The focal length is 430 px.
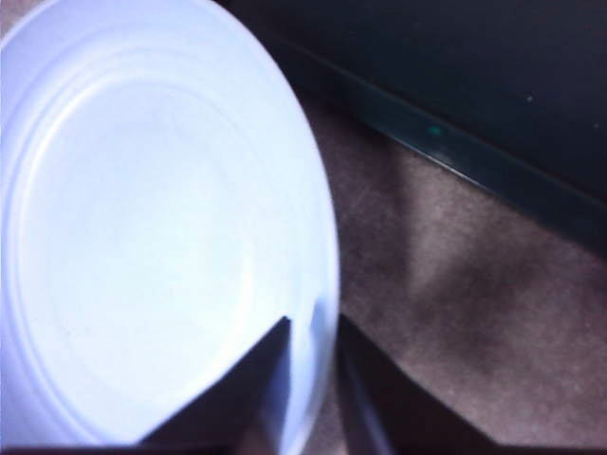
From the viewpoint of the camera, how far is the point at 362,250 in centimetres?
13.0

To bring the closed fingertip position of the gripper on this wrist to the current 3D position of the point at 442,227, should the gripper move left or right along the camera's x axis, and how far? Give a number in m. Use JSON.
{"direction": "right", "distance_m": 0.036}

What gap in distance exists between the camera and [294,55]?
134 mm

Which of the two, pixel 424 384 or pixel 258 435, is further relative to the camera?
pixel 424 384

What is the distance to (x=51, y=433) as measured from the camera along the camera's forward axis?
0.576 feet

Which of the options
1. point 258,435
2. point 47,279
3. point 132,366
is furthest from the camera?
point 47,279

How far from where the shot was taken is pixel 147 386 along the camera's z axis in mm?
164

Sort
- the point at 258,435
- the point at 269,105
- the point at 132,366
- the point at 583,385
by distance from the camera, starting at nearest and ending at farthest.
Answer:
the point at 258,435
the point at 583,385
the point at 269,105
the point at 132,366

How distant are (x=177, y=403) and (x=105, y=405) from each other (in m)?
0.039

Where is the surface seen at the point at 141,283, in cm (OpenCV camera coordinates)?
(-6.5, 2.2, 16.6)

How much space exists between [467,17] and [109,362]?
0.576 ft

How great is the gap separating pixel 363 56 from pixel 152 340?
126mm

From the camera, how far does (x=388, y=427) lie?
0.069 metres

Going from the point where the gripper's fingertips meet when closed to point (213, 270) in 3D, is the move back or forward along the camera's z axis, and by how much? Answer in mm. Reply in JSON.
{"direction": "forward", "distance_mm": 28}

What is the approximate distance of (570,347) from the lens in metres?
0.106

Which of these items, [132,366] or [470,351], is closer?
[470,351]

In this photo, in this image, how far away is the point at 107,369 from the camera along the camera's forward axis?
0.174m

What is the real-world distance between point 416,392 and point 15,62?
190 mm

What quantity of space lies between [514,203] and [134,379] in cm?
14.9

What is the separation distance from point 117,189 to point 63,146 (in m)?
0.036

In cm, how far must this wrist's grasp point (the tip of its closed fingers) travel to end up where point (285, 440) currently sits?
3.0

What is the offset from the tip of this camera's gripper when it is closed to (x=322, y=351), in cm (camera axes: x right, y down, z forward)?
(0.2, 0.1, -1.7)

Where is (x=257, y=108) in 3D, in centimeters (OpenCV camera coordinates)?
(-1.7, -3.8, 13.8)

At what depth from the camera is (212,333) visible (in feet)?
0.496

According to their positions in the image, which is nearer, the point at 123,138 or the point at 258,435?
the point at 258,435

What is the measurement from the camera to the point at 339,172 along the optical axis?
0.439ft

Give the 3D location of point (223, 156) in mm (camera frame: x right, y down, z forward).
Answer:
(-31, -24, 150)
